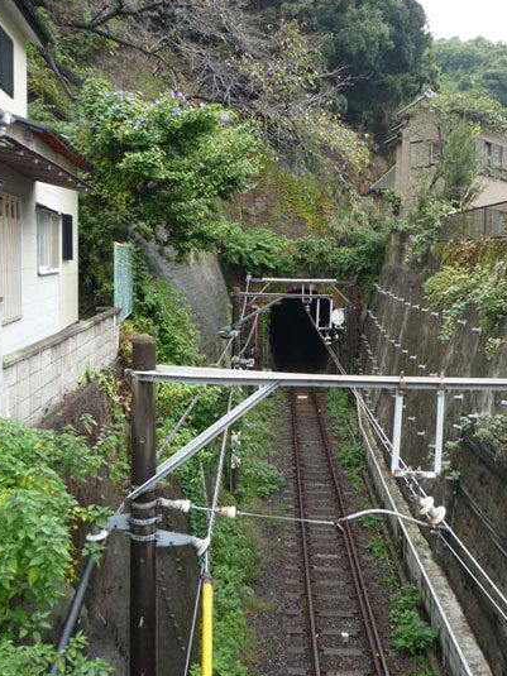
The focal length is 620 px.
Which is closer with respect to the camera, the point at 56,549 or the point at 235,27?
the point at 56,549

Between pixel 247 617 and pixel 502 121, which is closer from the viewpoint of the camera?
pixel 247 617

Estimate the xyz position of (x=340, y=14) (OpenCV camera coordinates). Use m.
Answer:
(4.51, -16.73, 31.15)

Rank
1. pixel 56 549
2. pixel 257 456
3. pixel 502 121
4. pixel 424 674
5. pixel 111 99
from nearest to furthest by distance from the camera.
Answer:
1. pixel 56 549
2. pixel 424 674
3. pixel 111 99
4. pixel 257 456
5. pixel 502 121

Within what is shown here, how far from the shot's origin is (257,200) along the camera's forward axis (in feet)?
94.8

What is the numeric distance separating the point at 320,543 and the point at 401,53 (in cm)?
2948

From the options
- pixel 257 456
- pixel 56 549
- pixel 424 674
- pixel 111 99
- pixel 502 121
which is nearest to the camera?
pixel 56 549

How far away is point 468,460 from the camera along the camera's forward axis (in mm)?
10299

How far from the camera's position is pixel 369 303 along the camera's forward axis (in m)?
26.3

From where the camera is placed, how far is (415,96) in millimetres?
35125

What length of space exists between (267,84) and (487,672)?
56.6 ft

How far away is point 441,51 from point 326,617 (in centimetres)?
5126

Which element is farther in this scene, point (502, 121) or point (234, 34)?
point (502, 121)

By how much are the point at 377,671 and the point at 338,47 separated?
2983cm

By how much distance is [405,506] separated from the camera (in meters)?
14.2

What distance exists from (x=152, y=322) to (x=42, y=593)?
963cm

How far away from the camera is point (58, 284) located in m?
11.7

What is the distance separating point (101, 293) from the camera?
14061 mm

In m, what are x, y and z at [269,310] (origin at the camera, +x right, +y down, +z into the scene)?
(0.79, -1.31, 28.88)

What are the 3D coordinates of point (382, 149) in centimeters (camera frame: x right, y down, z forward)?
(771, -1126, 3619)

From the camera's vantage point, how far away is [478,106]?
82.3 feet

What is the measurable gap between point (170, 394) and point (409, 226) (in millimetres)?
12690

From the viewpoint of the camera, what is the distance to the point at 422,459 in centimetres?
1340
